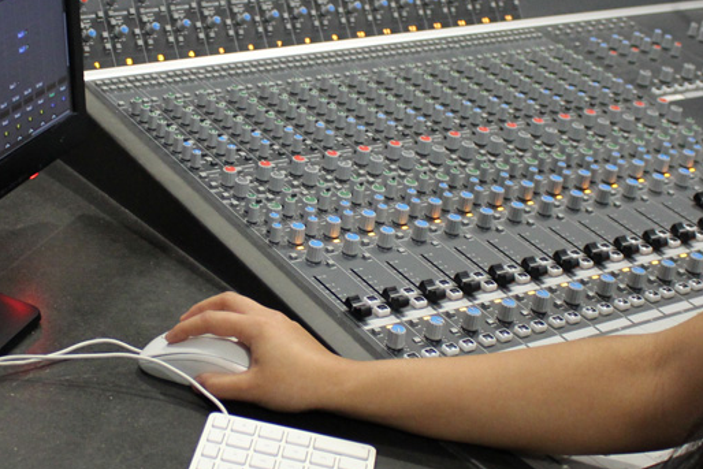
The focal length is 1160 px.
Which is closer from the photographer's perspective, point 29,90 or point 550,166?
point 29,90

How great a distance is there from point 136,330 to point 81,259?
0.15 metres

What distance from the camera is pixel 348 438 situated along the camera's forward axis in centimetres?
92

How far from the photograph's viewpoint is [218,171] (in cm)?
117

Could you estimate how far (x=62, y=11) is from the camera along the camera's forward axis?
109 cm

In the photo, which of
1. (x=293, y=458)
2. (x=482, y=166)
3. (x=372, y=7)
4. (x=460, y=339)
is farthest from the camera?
(x=372, y=7)

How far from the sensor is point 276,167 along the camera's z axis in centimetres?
119

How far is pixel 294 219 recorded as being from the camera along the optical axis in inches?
43.9

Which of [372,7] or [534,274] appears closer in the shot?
[534,274]

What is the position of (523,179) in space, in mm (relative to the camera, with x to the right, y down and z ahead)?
(180, -58, 1240)

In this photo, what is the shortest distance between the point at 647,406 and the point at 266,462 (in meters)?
0.33

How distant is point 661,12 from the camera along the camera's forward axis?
1818 millimetres

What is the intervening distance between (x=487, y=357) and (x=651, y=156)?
0.49 metres

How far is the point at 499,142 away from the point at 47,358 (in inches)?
22.8

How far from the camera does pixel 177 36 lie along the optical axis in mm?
1419

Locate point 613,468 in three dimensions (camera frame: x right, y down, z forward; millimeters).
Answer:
(215, 193, 975)

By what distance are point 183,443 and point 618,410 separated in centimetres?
35

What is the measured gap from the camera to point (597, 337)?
39.5 inches

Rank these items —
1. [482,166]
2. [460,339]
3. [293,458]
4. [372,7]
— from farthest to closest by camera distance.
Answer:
[372,7] > [482,166] > [460,339] > [293,458]

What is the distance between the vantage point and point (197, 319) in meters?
0.97

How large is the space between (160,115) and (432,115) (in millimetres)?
319

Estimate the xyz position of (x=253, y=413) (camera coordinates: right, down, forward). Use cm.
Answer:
(-8, 15, 94)

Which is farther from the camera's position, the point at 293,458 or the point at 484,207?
the point at 484,207
